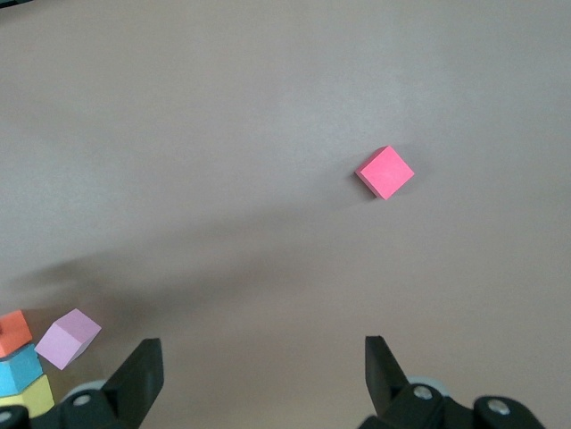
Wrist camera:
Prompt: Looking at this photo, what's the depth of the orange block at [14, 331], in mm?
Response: About 607 mm.

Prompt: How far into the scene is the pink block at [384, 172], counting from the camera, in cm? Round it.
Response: About 53 cm.

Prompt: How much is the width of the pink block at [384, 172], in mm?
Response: About 64 mm.

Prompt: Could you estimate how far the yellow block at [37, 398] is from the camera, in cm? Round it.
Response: About 62 cm.

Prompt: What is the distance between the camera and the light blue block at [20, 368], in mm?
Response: About 595 mm.

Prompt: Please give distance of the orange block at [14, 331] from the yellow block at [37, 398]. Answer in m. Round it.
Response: About 0.13 m.

